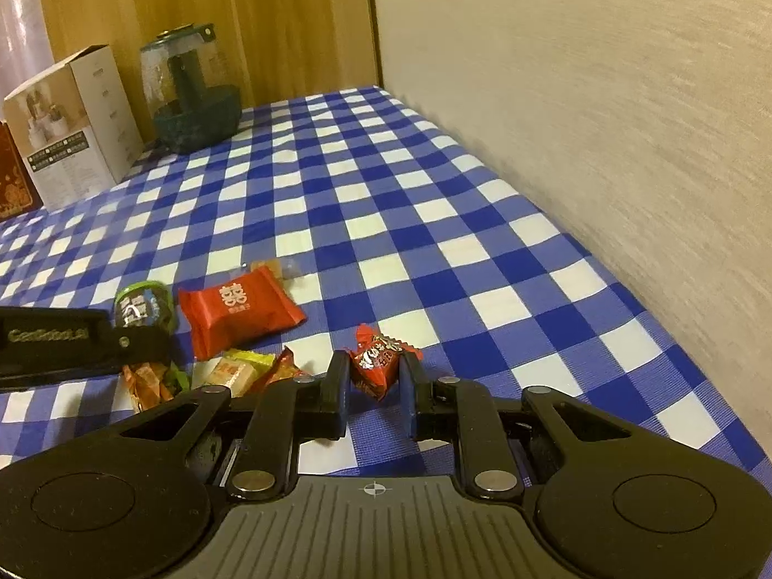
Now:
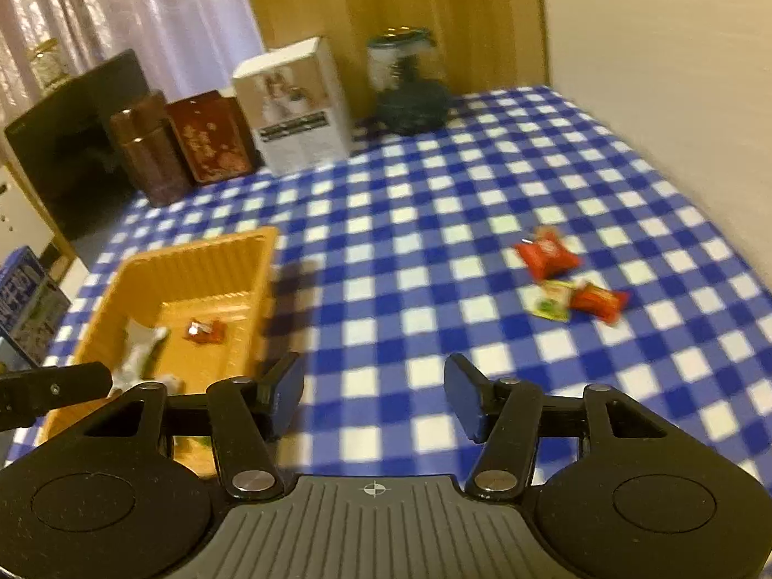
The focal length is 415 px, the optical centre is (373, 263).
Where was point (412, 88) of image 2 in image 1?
[187, 95]
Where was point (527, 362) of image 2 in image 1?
hidden
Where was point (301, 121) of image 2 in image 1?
[63, 144]
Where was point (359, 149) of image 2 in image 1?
[131, 174]
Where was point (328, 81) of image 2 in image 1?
[88, 96]
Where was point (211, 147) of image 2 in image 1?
out of view
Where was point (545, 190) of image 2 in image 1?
[304, 207]
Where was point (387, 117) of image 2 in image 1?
[163, 133]
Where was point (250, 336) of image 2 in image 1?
out of view
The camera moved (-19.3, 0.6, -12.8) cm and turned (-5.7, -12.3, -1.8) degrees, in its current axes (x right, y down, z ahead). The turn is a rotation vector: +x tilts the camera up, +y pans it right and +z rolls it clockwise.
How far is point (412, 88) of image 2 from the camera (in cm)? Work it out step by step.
Same point in image 1: (187, 95)
Lens distortion: too large to triangulate
Estimated depth ≈ 60.6 cm
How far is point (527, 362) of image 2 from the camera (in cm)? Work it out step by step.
Same point in image 1: hidden, so can't triangulate
Estimated depth ≈ 31.1 cm
